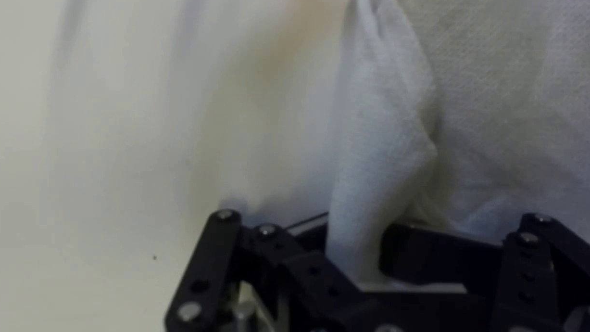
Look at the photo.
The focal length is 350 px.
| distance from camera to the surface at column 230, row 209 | 0.14 m |
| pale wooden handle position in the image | Can't see any pale wooden handle |
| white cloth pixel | column 382, row 124 |
